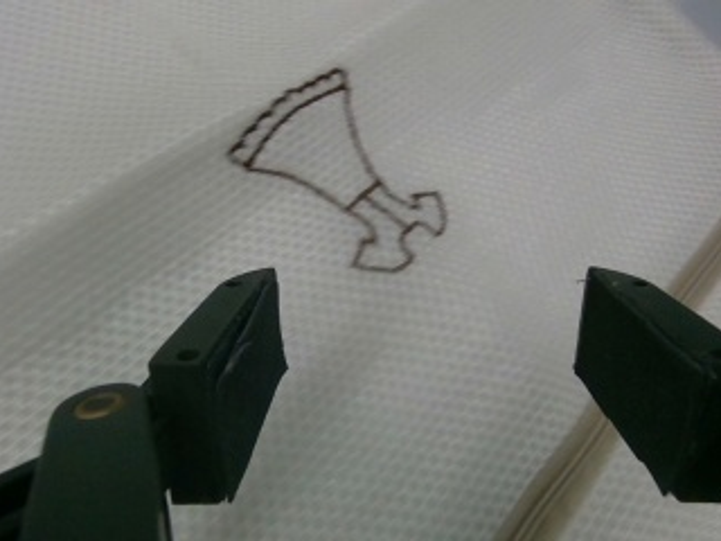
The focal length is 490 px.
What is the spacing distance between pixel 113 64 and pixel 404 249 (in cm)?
12.7

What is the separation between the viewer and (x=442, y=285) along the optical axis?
17.3 centimetres

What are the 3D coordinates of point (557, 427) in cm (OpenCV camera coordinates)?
(6.7, 5.3, 16.2)

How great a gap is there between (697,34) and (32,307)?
32.9 centimetres

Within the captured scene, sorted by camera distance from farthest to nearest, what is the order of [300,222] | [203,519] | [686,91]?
[686,91] > [300,222] > [203,519]

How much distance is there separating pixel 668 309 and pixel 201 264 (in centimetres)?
13.2

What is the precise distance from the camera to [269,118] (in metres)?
0.187

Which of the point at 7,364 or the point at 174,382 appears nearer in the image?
the point at 174,382

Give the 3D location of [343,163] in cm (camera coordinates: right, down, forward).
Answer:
(-0.6, -4.0, 18.5)

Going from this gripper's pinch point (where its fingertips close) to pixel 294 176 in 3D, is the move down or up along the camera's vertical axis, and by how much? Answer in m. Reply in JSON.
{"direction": "up", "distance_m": 0.041}

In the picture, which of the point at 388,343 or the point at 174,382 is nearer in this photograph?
the point at 174,382

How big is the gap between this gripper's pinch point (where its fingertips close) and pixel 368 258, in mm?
62

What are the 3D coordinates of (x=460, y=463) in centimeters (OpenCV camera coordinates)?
(3.2, 6.1, 15.2)

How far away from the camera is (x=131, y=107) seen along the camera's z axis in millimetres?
178

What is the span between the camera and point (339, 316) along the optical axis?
0.535 ft

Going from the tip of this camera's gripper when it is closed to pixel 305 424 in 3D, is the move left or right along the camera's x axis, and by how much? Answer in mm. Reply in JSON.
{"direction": "left", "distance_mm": 32}

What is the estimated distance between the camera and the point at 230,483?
0.231 feet

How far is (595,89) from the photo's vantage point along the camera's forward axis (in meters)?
0.224

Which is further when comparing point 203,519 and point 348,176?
point 348,176

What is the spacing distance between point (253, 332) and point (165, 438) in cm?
2.1

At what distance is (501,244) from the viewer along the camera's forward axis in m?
0.184

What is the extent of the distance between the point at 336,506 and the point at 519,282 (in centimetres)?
9.9

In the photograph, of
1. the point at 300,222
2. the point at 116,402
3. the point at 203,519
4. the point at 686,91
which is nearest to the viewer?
the point at 116,402

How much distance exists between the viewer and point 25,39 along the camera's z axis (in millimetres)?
181

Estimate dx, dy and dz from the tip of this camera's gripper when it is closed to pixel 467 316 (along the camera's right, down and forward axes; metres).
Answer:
(0.023, 0.009, 0.058)

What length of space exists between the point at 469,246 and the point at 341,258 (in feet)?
0.160

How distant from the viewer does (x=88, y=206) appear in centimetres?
16.2
